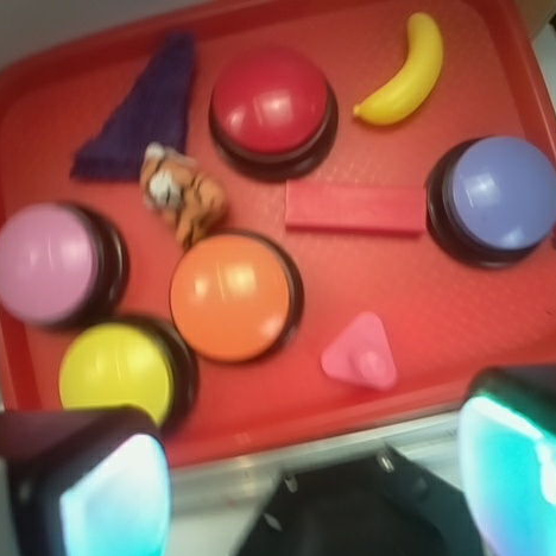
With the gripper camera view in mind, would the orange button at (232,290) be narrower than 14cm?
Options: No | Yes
Yes

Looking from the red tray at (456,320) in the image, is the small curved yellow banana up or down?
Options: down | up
up

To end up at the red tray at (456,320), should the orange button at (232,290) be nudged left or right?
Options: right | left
right

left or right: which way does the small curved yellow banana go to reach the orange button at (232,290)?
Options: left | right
left

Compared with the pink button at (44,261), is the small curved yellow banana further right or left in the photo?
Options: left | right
right

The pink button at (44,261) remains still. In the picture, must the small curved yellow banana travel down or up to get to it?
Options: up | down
down

